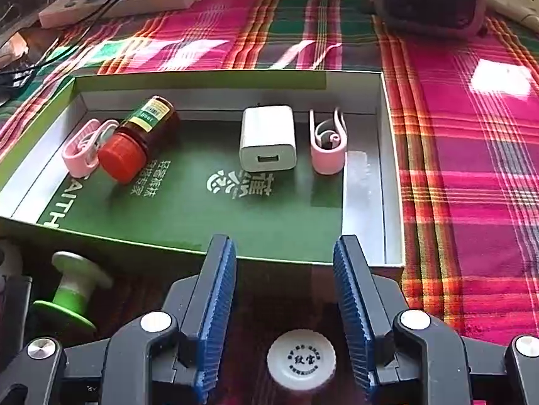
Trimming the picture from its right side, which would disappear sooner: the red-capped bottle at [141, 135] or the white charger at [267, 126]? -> the white charger
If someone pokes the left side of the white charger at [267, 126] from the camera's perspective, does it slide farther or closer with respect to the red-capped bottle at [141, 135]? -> farther
